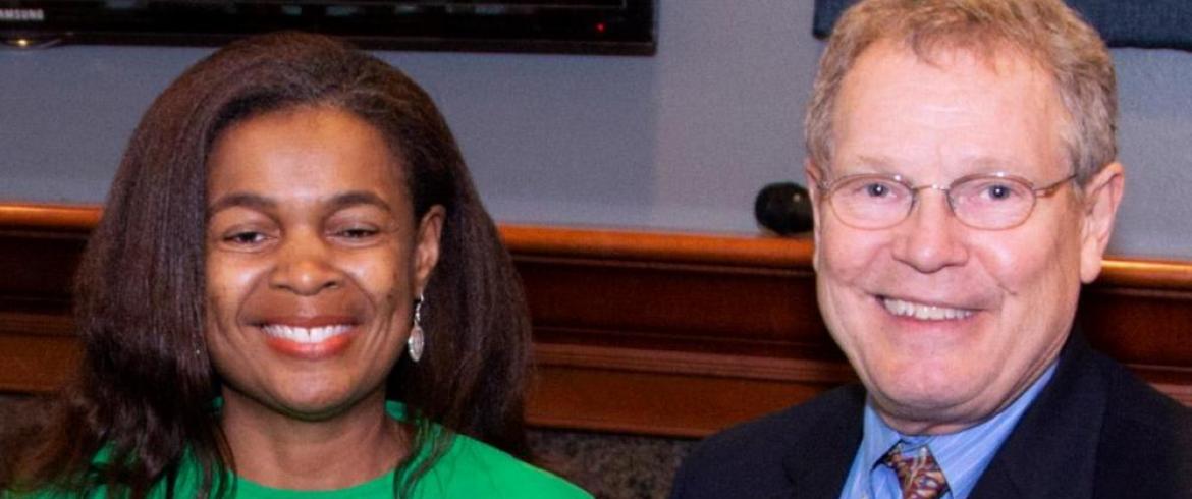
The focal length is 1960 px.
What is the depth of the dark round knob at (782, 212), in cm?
290.2
